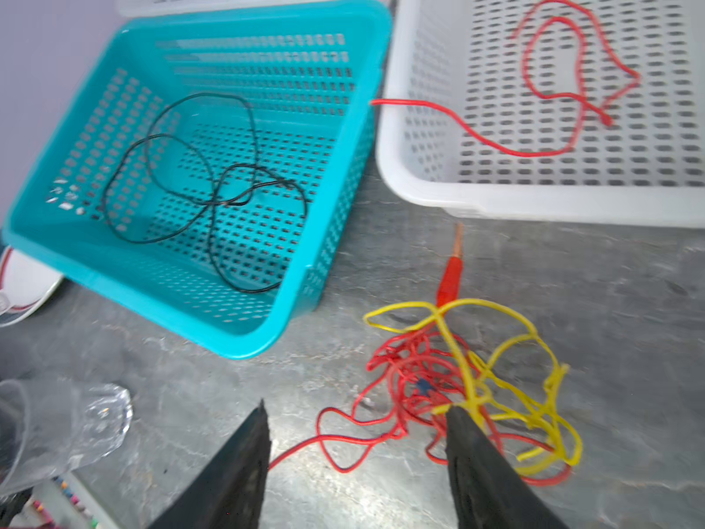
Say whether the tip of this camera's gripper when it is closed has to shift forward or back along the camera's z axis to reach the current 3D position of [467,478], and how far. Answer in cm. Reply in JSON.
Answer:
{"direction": "back", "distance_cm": 2.9}

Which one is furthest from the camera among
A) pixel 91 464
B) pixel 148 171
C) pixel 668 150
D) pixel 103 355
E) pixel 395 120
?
pixel 148 171

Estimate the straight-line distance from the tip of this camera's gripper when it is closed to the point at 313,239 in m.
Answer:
0.107

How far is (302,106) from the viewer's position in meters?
0.328

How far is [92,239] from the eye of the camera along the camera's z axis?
0.335 meters

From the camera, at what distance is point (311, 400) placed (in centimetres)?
26.2

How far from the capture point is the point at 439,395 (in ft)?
0.733

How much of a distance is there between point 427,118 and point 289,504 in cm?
30.9

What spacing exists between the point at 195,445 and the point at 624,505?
13.05 inches

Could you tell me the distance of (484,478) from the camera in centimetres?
6.4

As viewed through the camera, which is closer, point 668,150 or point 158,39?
point 668,150

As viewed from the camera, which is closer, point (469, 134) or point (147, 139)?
point (469, 134)

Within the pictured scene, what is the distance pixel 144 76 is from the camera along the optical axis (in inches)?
14.32

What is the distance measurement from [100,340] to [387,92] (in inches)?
16.25

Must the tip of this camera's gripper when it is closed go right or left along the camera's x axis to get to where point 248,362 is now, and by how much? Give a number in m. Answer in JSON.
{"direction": "left", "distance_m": 0.101}

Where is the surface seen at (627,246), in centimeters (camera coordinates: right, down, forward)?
(20.6, -1.3, 21.7)

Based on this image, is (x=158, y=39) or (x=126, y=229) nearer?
(x=158, y=39)

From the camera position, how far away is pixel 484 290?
0.241m

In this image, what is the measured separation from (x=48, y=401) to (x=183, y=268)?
146 millimetres

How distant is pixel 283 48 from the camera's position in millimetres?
277

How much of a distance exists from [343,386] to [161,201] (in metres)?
0.326

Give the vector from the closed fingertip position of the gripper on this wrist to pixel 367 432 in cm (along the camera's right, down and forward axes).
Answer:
(1.2, 7.8, 14.5)

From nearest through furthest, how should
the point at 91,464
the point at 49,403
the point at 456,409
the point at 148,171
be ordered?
the point at 456,409
the point at 49,403
the point at 91,464
the point at 148,171

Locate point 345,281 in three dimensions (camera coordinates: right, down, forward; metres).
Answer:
(-0.006, 0.014, 0.281)

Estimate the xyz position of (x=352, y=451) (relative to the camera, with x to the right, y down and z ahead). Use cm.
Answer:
(0.0, 13.9, 24.1)

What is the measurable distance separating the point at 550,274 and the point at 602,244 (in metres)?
0.043

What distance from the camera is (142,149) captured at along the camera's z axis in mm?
375
